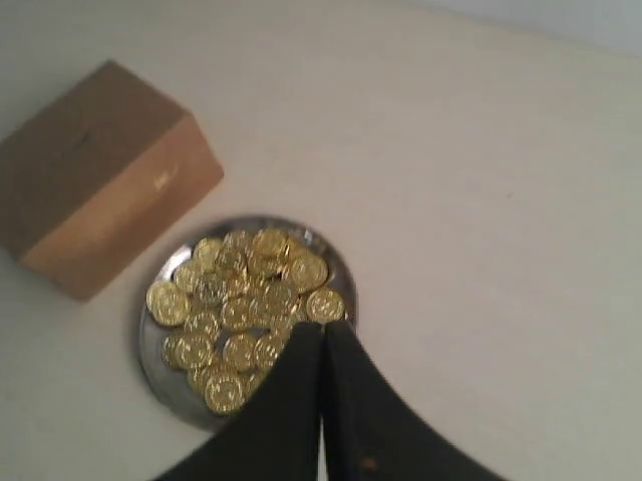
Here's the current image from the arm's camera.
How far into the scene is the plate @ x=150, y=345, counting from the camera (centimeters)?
45.1 cm
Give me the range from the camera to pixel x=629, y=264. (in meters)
0.428 m
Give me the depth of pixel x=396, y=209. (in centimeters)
49.1 cm
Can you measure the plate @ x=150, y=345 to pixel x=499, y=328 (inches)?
12.1 in
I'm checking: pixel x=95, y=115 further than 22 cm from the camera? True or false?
true
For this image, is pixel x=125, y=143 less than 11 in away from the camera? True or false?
false
